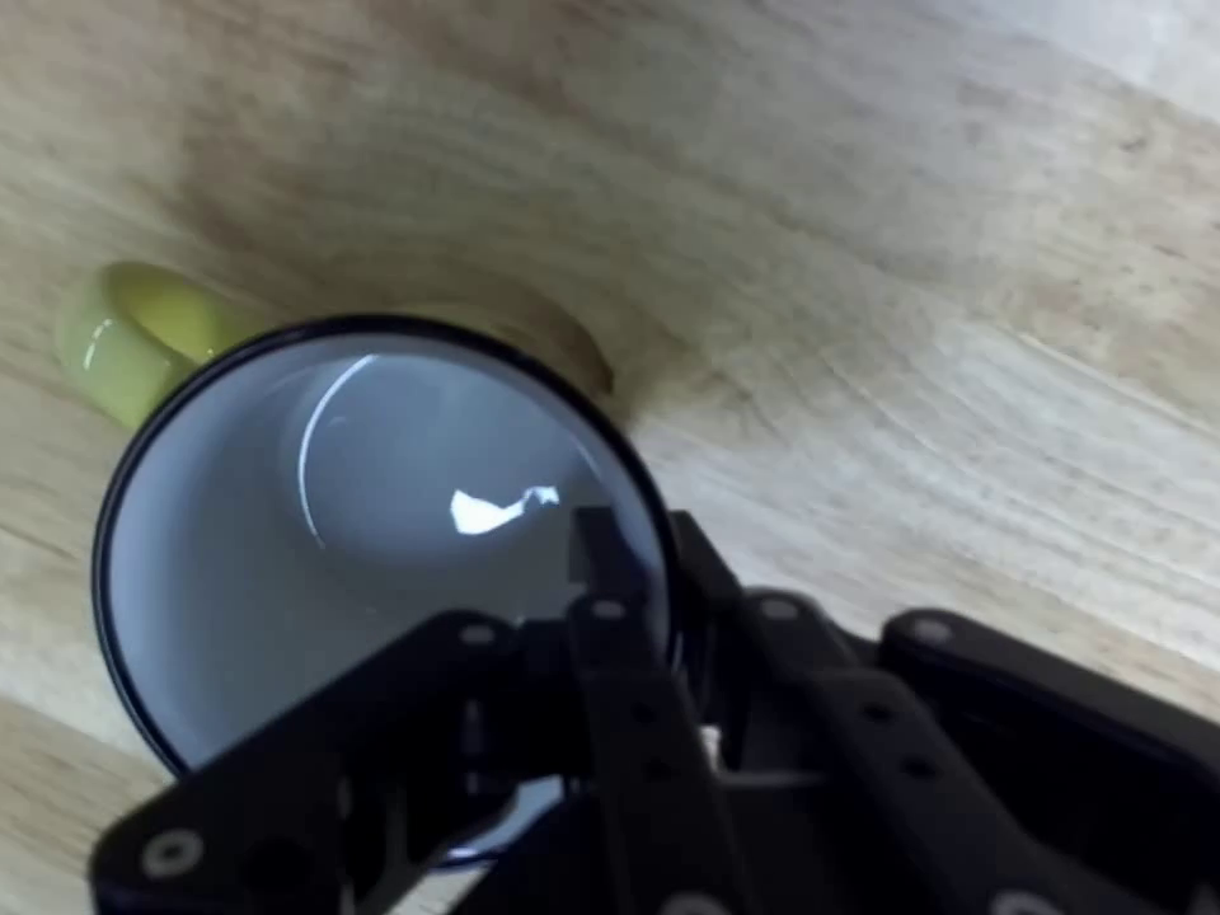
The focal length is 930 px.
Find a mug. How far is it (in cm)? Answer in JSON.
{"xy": [416, 444], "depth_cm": 20.9}
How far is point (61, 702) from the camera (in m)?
0.268
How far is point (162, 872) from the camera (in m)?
0.081
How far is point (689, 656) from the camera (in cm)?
14.4
